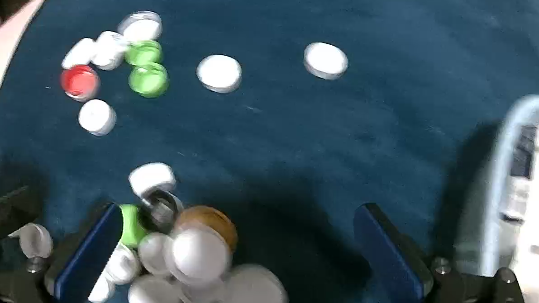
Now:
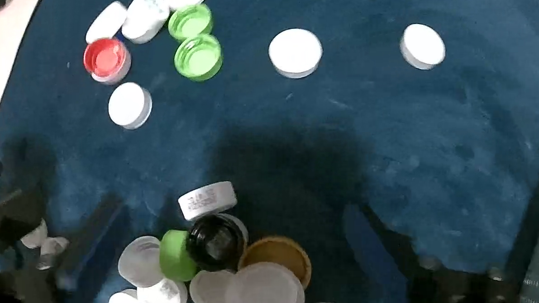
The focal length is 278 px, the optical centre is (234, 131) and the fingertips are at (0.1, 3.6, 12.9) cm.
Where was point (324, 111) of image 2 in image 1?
[243, 115]
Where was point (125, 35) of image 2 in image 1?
[94, 64]
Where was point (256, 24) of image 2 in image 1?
[193, 53]
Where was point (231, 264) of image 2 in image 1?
[173, 232]
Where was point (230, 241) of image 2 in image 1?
[171, 215]
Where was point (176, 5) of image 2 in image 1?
[133, 40]
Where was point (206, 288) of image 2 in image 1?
[153, 254]
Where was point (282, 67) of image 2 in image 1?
[210, 84]
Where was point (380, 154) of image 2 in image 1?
[290, 145]
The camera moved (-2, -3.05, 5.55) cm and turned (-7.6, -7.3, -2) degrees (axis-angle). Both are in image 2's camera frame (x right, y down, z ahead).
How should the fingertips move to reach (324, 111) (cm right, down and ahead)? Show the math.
Match in image 1: (243, 115)
Lens distortion: too large to triangulate
Estimated depth ≈ 17.0 cm
Right of the camera ≈ 5.7 cm
Down from the camera ≈ -1.3 cm
From the fingertips = (right, down, depth) - fingertips = (5.7, -1.3, 17.0) - (0.1, 3.6, 12.9) = (5.6, -4.9, 4.1) cm
Would closing now pinch that exact spot? no
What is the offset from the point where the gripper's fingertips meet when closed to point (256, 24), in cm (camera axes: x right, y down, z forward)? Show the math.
Match in image 1: (193, 53)
Lens distortion: too large to triangulate
Estimated depth ≈ 19.5 cm
Right of the camera ≈ 1.6 cm
Down from the camera ≈ -7.9 cm
From the fingertips = (right, down, depth) - fingertips = (1.6, -7.9, 19.5) - (0.1, 3.6, 12.9) = (1.5, -11.5, 6.6) cm
Would closing now pinch that exact spot? no
